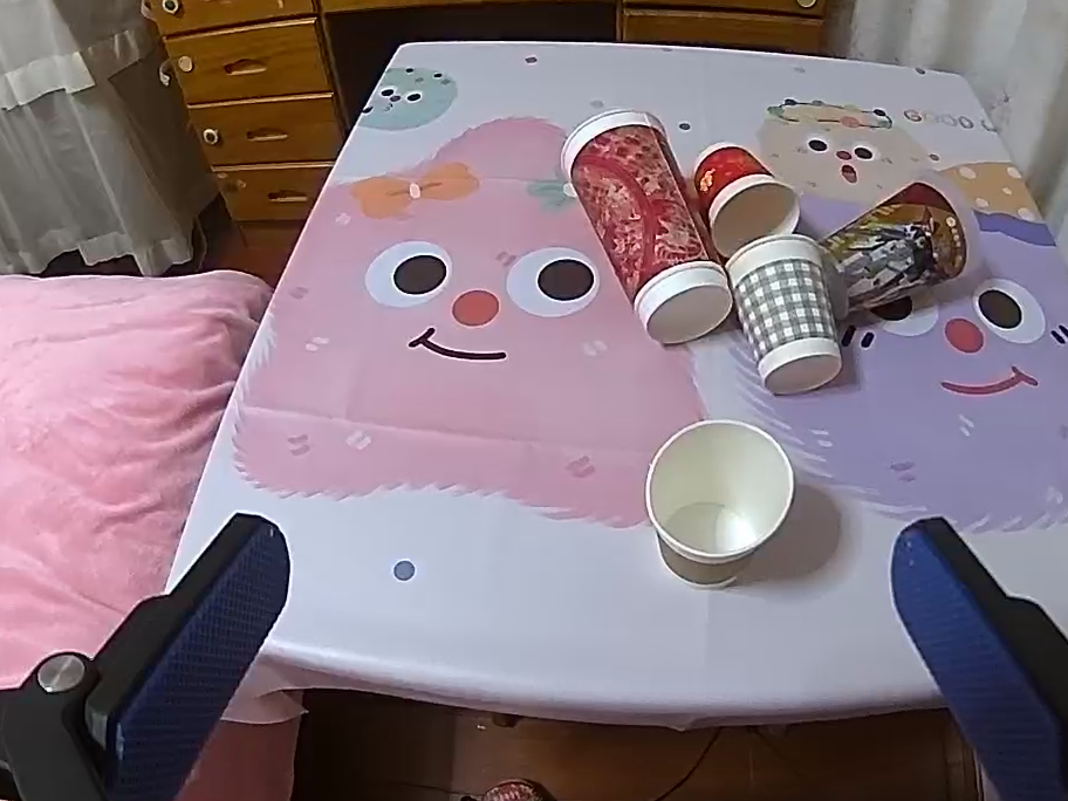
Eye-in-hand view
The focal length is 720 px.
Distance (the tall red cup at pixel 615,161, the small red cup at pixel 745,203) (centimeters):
10.3
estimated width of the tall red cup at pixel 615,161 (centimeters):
6.9
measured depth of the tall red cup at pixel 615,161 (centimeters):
52.9
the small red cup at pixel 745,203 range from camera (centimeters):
53.5
